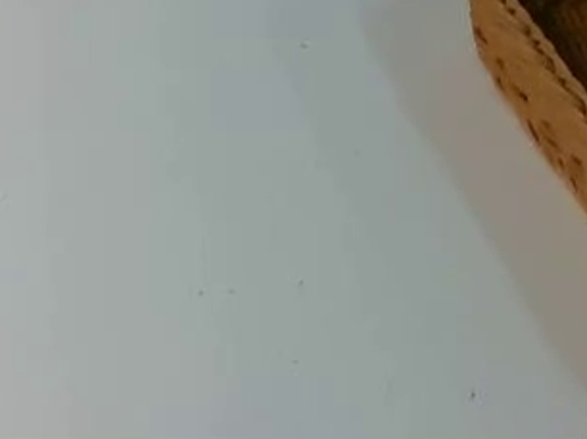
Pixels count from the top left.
Looking through the camera, the basket at pixel (557, 110) is about 543 millimeters away.
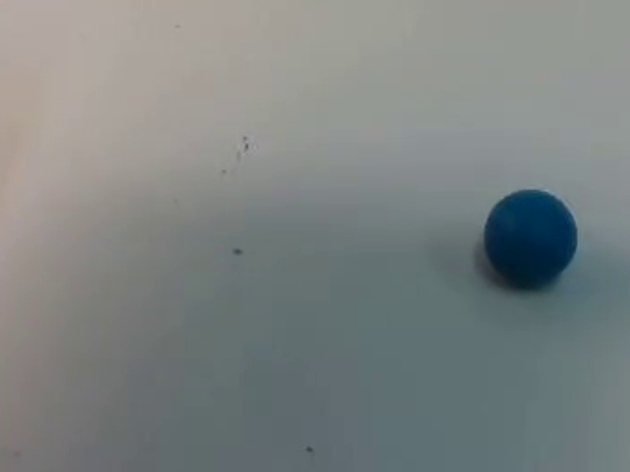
Looking through the camera, the ball at pixel (529, 241) is about 484 millimeters away.
